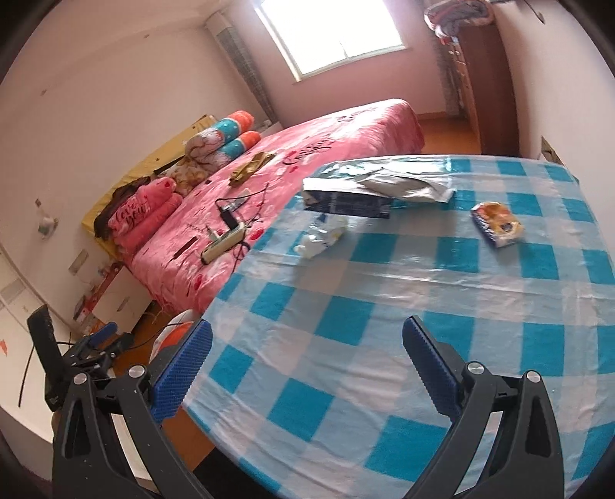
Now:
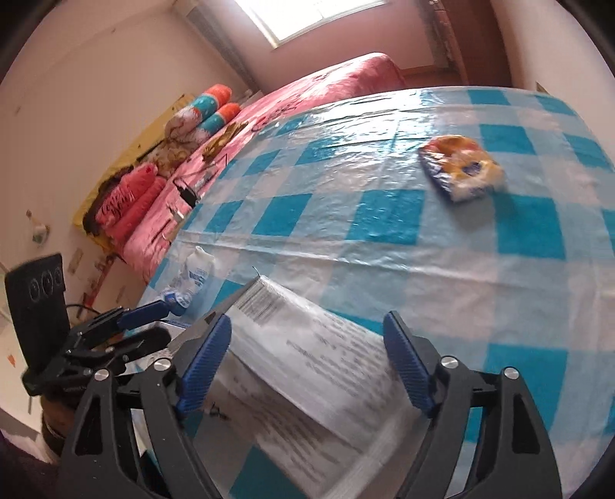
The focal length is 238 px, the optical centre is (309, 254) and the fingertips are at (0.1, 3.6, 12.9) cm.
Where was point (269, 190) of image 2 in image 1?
[351, 227]
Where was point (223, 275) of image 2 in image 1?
[329, 291]
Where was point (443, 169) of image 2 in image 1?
[490, 227]
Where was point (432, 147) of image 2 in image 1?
[481, 210]
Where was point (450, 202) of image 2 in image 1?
[495, 247]
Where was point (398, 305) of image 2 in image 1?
[473, 306]
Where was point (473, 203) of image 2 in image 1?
[507, 248]
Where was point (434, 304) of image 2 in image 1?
[492, 305]
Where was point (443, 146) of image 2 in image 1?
[488, 210]
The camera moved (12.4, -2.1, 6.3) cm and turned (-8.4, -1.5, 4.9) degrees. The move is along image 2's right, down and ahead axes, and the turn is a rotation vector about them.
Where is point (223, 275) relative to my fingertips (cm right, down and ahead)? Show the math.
Same point in image 1: (329, 291)
Lens distortion: small
Corrected for the turn = (329, 291) rotated by (8.4, 1.5, -4.9) degrees = (337, 254)
Parallax in x = 337 - 223 = 114 px
Pixels from centre = 337 - 309 = 28 px
Depth = (focal length * move right - pixels from centre * move ahead) / parallax = (238 * 12.4 - 28 * 6.3) / 114 = (2951.2 - 176.4) / 114 = 2774.8 / 114 = 24.3 cm
Right of the camera: about -9.3 cm
Down from the camera: about 2.3 cm
Offset = (right, down, depth) - fingertips = (-9.3, 2.3, 24.3) - (0.1, 3.6, 12.9) = (-9.4, -1.3, 11.4) cm
Is that point where the fingertips would close? no
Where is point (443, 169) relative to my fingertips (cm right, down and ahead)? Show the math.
Same point in image 1: (490, 227)
Lens distortion: too large to triangulate
Estimated depth: about 15.7 cm
Right of the camera: about 10.6 cm
Down from the camera: about -6.7 cm
Offset = (right, down, depth) - fingertips = (10.6, -6.7, 15.7) - (0.1, 3.6, 12.9) = (10.5, -10.3, 2.8) cm
Is that point where the fingertips would close? no
